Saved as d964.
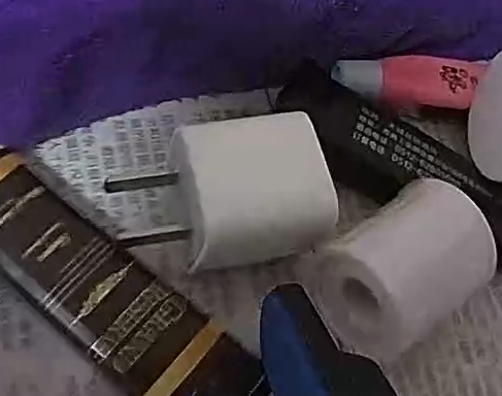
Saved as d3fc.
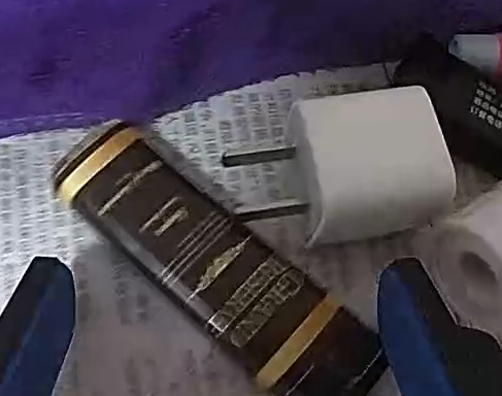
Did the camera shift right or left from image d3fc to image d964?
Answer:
right
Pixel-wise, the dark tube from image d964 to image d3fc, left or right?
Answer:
right
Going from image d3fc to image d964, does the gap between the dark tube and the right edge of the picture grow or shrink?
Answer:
grow
